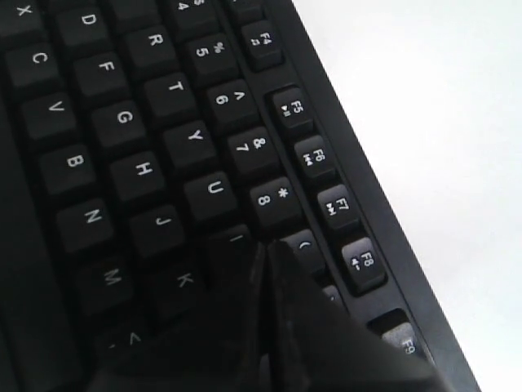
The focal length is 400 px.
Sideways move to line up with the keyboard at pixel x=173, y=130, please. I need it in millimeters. Left 30 mm
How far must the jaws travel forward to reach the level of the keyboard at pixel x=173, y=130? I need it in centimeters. 3.0 cm
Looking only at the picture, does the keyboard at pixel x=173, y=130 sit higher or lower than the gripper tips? Higher
